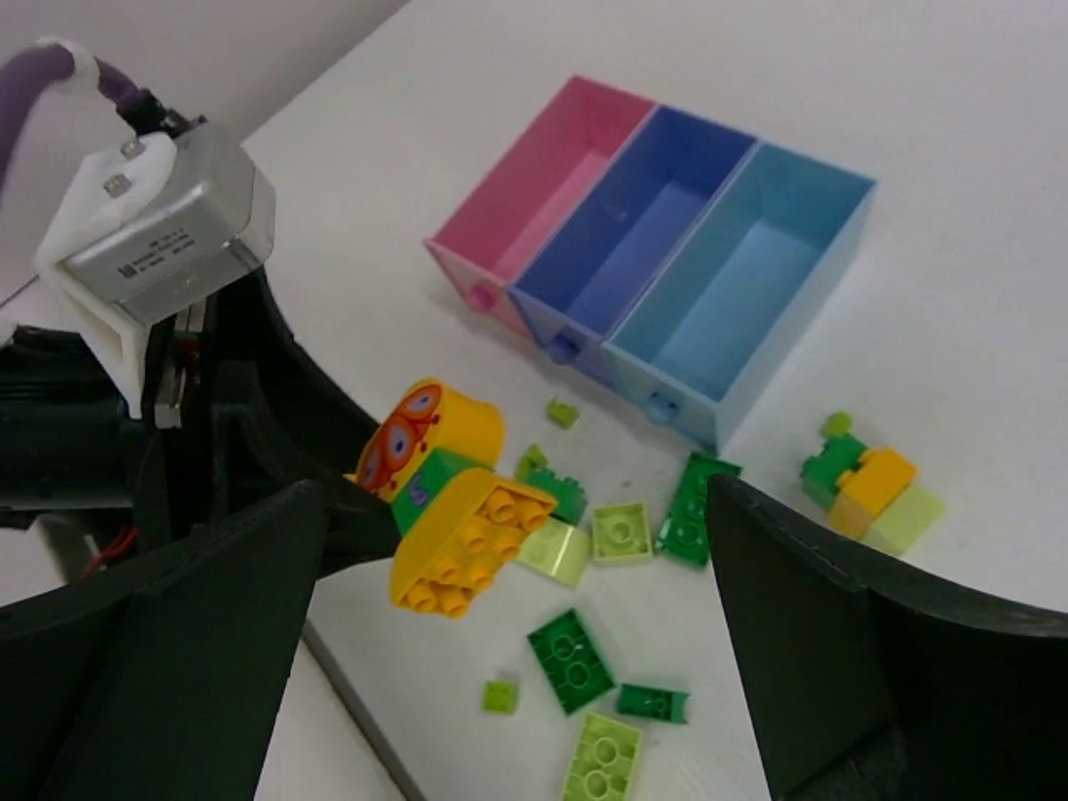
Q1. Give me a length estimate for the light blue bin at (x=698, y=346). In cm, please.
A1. roughly 18.0 cm

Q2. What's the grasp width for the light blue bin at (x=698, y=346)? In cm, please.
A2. roughly 8.6 cm

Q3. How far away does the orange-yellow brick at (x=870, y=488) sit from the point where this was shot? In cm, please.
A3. roughly 31.1 cm

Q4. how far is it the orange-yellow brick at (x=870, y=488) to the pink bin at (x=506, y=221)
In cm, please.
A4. roughly 30.6 cm

